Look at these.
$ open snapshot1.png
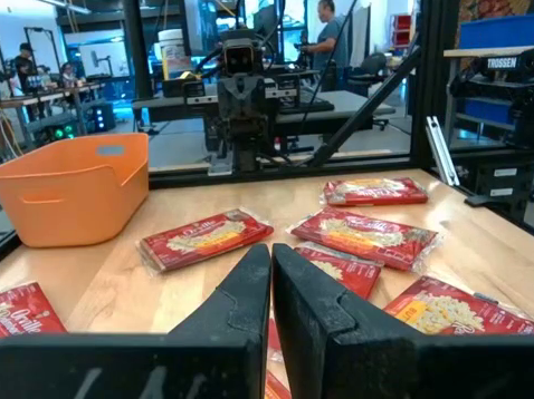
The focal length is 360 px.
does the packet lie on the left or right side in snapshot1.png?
Right
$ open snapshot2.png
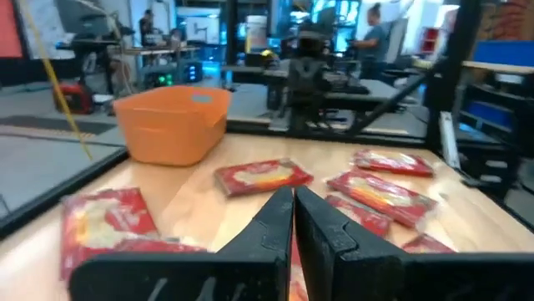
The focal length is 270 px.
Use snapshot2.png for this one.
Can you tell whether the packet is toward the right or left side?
Right
